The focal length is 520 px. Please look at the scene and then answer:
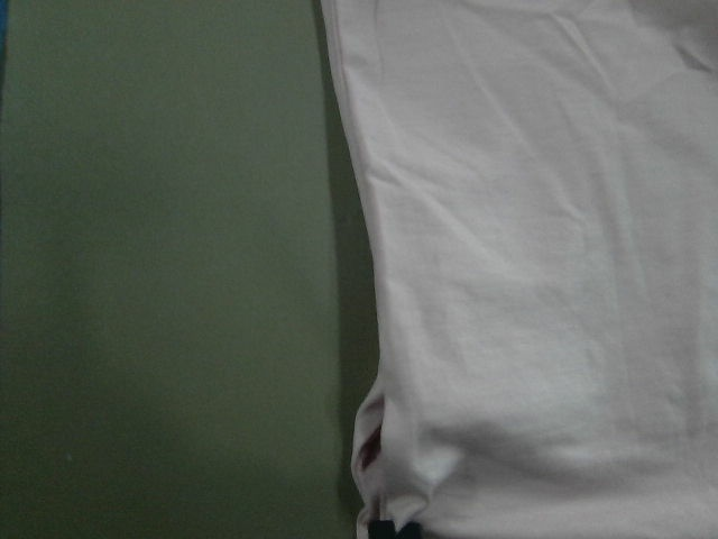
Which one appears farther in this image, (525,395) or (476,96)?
(476,96)

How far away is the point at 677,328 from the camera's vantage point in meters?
0.177

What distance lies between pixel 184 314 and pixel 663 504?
0.164 m

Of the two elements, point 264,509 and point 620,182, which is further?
point 620,182

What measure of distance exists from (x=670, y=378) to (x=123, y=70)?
213 mm

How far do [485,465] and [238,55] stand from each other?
16.2 centimetres

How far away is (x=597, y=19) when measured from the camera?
19.8cm

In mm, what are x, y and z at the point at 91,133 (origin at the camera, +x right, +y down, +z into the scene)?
(-90, -47, 176)

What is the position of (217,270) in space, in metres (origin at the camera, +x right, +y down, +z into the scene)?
(-0.046, -0.001, 0.170)

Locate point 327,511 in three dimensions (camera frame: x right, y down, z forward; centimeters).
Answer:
(-1.0, 7.2, 15.8)

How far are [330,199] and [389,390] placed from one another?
2.61 inches

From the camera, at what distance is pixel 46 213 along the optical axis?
0.169m

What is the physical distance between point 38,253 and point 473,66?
0.530 ft

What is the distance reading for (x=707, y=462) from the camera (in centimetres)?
16.8

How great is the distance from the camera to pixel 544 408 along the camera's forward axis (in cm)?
16.6

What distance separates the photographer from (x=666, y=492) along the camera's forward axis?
0.166 metres

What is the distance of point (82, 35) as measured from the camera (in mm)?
182

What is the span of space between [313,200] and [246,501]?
0.097m

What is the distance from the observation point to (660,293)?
0.179m

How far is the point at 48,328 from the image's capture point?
163 millimetres
